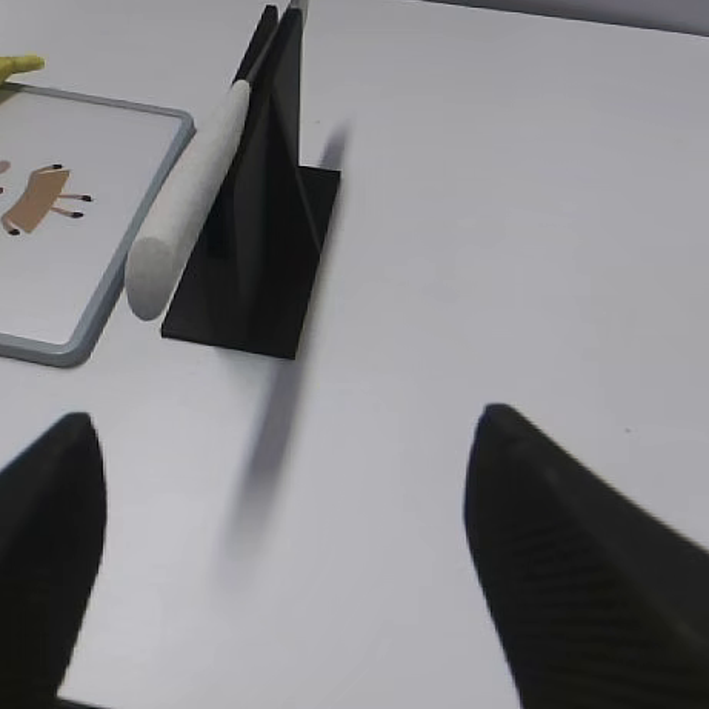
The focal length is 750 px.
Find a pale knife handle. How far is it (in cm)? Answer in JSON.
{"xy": [160, 251], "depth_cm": 27.0}
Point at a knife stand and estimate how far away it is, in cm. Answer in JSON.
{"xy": [249, 277], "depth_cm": 39.8}
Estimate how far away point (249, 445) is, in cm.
38.3
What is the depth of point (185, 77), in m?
0.571
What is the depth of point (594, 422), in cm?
39.4
